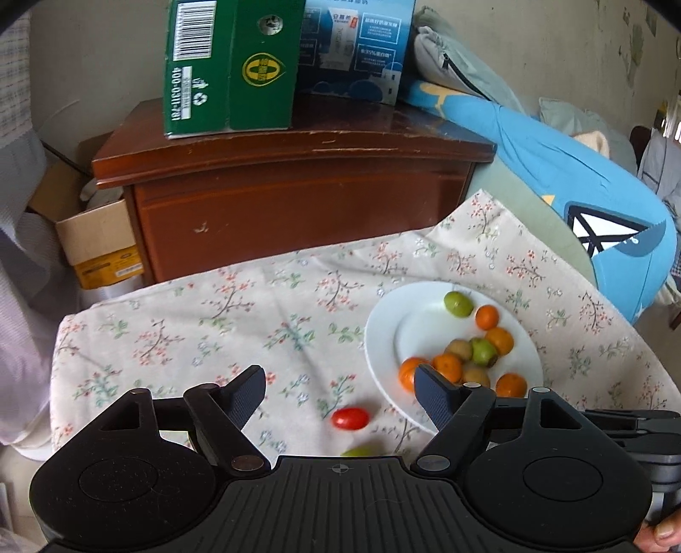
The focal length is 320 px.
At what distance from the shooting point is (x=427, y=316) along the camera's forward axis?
352mm

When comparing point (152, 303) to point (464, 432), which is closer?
point (464, 432)

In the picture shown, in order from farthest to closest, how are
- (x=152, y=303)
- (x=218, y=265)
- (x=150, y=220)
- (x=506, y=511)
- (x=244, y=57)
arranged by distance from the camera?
(x=218, y=265), (x=152, y=303), (x=150, y=220), (x=244, y=57), (x=506, y=511)

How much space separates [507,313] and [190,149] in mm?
390

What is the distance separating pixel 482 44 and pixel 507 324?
0.850m

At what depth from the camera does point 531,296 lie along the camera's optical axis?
0.388 metres

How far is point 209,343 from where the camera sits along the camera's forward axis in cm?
29.0

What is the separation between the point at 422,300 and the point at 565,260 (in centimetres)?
20.5

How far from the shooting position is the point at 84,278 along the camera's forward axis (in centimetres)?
38.1

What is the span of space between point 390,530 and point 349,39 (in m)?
0.590

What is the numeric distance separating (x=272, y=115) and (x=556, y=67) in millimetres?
1208

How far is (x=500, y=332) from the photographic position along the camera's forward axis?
0.313 meters

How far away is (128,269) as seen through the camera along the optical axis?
42.5 centimetres

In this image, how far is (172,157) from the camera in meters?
0.226

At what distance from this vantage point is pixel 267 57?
0.206 meters

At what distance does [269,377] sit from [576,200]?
1.336 feet

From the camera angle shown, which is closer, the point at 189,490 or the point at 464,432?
the point at 189,490

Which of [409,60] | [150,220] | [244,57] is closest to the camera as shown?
[244,57]

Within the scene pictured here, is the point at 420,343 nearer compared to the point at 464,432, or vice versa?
the point at 464,432

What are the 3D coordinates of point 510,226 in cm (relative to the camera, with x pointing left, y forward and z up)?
(-24.1, 40.0, 9.6)

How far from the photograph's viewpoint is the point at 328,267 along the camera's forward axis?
37.6cm

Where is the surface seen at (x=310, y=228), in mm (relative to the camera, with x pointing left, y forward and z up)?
(37, 373, 78)

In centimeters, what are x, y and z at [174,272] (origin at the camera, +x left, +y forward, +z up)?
(18.7, 32.1, 2.5)
